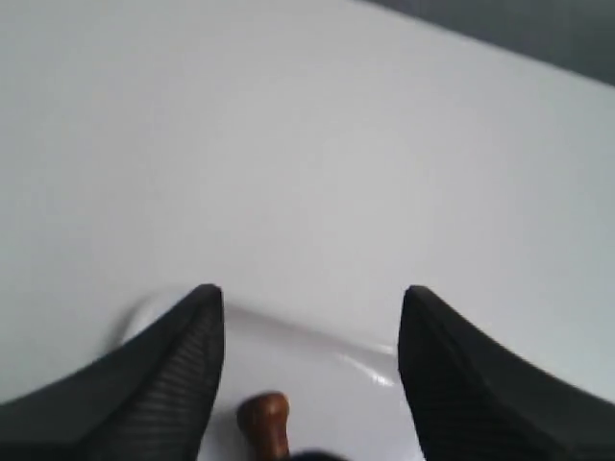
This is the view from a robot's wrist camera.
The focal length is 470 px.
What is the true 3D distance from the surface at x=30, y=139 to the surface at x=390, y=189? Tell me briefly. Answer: Estimated: 24.2 cm.
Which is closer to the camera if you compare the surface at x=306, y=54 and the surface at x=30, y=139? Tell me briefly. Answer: The surface at x=30, y=139, it seems.
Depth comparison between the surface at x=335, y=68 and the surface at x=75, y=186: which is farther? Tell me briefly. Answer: Farther: the surface at x=335, y=68
